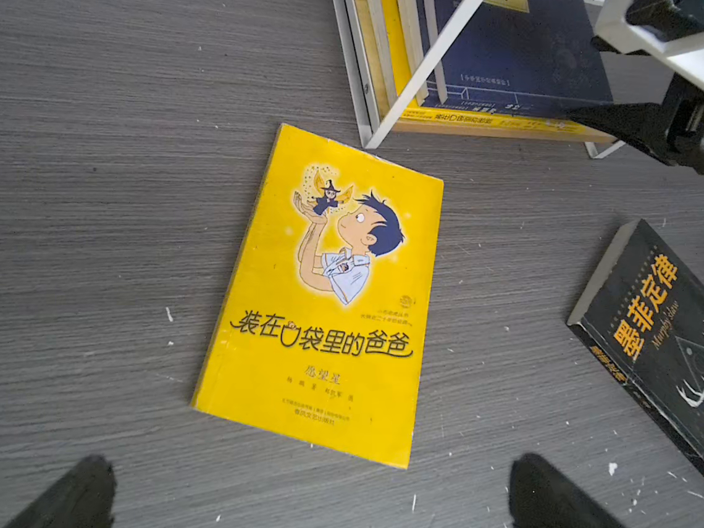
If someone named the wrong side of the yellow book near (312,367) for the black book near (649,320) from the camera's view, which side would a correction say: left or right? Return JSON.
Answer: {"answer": "right"}
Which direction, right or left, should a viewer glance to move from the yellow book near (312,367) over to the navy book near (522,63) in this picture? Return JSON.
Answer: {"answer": "right"}
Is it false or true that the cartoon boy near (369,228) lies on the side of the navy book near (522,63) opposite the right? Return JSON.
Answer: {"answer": "true"}
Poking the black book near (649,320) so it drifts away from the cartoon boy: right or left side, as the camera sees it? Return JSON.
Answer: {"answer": "left"}
